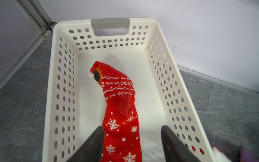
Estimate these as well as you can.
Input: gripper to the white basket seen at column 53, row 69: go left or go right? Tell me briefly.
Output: Easy: left.
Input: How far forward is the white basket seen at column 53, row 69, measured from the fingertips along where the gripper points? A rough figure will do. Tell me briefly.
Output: Close to 7 centimetres.
